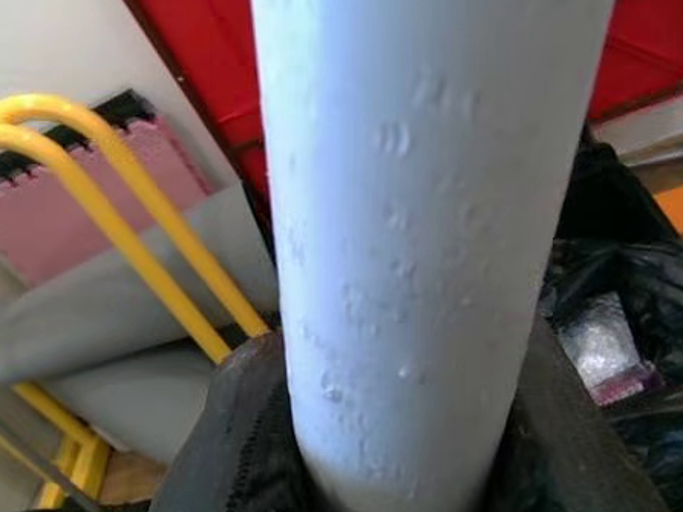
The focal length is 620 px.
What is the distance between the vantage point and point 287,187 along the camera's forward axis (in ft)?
0.198

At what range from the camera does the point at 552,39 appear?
0.053m

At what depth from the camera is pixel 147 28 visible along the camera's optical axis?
106.6 centimetres

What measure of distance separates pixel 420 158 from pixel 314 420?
2.7 cm

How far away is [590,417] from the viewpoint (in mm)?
66

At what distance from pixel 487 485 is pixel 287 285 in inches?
1.23

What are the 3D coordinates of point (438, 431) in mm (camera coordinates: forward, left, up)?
(58, -9, -16)

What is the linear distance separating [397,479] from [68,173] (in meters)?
0.972

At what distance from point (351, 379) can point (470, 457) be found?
16 mm

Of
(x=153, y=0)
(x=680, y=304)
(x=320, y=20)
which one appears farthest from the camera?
(x=153, y=0)

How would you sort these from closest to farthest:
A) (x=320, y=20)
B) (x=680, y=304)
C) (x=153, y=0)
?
(x=320, y=20)
(x=680, y=304)
(x=153, y=0)

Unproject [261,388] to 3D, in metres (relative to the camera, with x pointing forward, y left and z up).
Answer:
(0.069, 0.009, -0.015)

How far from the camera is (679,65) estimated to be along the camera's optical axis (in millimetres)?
1069

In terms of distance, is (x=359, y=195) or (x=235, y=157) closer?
(x=359, y=195)

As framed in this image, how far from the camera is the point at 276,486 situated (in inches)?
2.33

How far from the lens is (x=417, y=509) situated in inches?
2.47

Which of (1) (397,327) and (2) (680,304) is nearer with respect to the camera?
(1) (397,327)

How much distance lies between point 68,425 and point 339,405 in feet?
4.575

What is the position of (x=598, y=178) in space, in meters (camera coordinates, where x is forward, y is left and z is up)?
(0.893, -0.355, 0.106)

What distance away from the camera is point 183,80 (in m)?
1.121

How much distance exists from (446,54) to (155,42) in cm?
113.4

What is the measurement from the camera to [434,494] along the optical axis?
0.062 meters

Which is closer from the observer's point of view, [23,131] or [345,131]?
[345,131]
